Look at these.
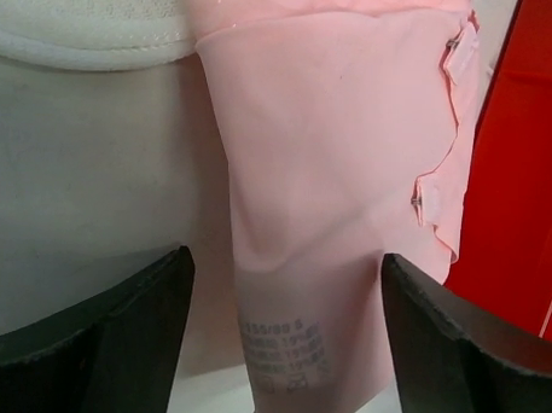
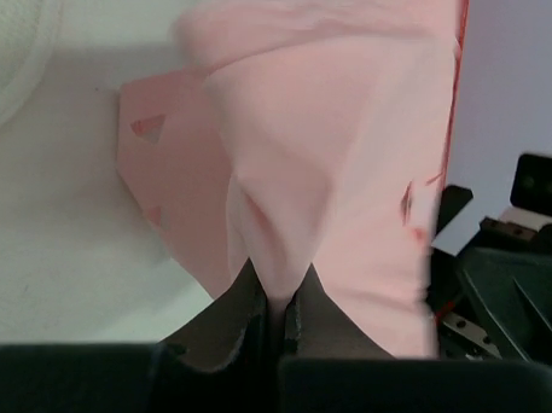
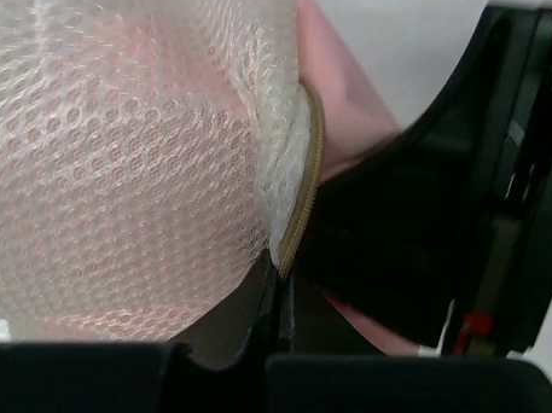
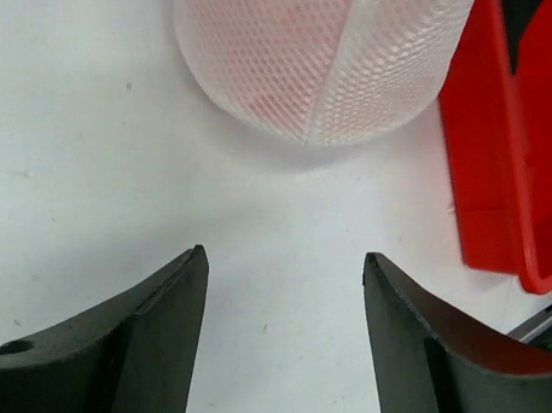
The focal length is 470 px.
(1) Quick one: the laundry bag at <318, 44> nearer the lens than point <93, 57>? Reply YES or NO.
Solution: YES
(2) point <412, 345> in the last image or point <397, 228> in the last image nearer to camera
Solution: I'd say point <412, 345> in the last image.
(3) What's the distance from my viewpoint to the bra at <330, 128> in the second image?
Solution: Depth: 123mm.
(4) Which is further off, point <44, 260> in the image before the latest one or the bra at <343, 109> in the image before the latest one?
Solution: Probably point <44, 260> in the image before the latest one.
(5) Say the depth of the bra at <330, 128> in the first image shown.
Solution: Maybe 124mm.
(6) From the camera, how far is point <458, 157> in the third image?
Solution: It's roughly 129mm from the lens.
